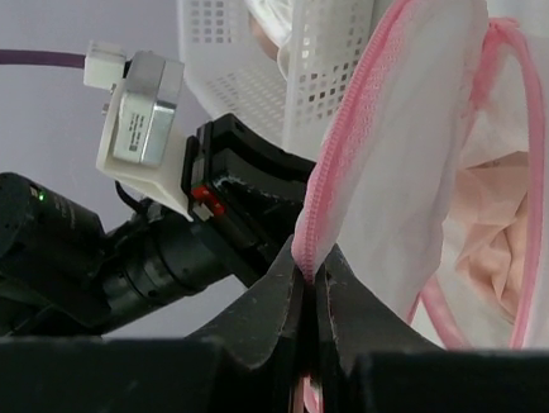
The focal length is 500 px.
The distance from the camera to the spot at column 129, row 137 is 223 mm.
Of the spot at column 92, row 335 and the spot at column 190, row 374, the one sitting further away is the spot at column 92, row 335.
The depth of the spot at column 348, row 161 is 117 mm.
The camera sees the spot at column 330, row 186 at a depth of 116 mm.
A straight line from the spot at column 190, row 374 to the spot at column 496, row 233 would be 262 mm long.
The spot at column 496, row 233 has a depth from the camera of 263 mm.
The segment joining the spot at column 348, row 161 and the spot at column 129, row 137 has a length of 135 mm.
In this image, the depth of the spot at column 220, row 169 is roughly 251 mm.
